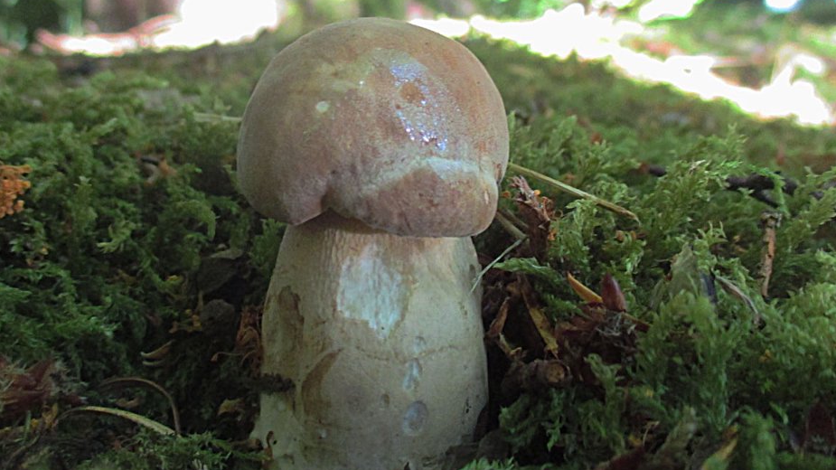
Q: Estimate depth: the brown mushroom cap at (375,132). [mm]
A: Maybe 131 mm.
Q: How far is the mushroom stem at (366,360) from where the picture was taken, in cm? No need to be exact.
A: Approximately 14 cm.
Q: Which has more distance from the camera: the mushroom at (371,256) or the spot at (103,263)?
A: The spot at (103,263) is further.
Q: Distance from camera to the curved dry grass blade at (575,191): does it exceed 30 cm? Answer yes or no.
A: No
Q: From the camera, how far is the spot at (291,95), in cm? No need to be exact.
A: I'd estimate 13 cm.
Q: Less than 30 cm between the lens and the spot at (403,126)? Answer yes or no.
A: Yes
